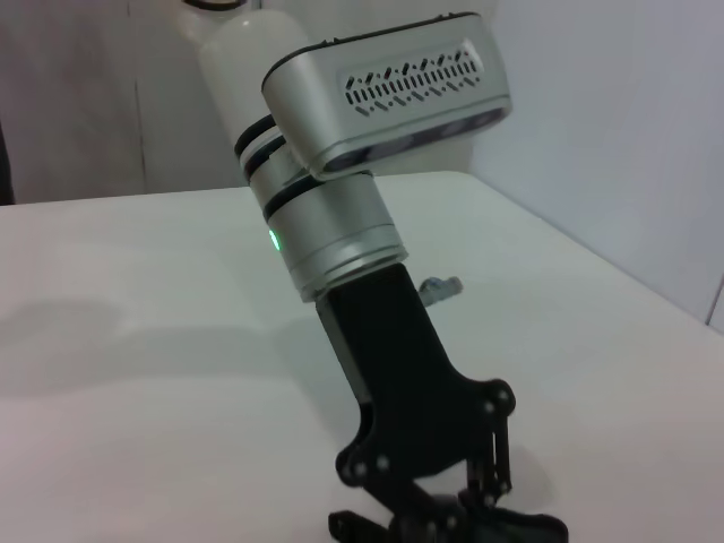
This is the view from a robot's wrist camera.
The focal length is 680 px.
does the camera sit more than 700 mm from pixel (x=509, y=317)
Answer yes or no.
No.

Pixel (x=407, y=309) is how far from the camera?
About 29.4 cm.

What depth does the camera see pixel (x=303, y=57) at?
About 25.4 cm.

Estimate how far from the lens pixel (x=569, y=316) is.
About 57.9 cm.

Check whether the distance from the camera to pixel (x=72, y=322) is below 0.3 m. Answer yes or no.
No.

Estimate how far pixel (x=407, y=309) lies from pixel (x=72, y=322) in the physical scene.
About 32.0 cm.

